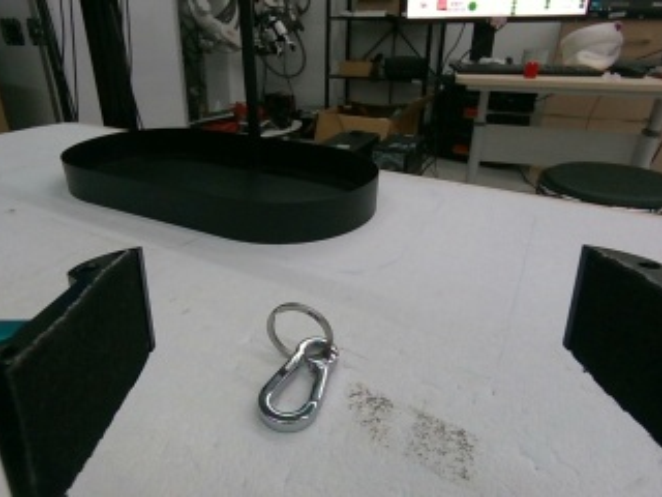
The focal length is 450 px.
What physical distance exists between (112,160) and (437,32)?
2.959 meters

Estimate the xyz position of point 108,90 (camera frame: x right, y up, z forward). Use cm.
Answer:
(-64.4, 45.9, 126.8)

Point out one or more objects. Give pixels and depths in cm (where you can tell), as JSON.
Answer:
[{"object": "tray", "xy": [214, 201], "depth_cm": 29.9}, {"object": "key ring", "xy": [296, 377]}]

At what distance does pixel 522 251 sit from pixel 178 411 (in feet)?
0.763

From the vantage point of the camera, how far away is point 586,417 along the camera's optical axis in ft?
0.569

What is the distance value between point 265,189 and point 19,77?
2163 millimetres

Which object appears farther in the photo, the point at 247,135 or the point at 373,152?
the point at 373,152

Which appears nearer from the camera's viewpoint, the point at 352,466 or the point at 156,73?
the point at 352,466

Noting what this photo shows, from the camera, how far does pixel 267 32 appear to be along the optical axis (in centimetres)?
303.3

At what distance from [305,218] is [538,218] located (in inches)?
7.25

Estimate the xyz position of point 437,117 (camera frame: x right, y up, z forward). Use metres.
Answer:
(0.659, 0.815, 2.819)

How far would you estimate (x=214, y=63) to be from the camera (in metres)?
3.054

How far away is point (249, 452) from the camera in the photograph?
155mm

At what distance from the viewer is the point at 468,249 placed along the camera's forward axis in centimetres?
30.0

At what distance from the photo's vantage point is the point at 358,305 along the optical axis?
23.8 cm

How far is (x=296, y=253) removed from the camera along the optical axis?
0.953ft

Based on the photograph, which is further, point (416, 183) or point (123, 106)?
point (123, 106)

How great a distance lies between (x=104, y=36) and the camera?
47.22 inches
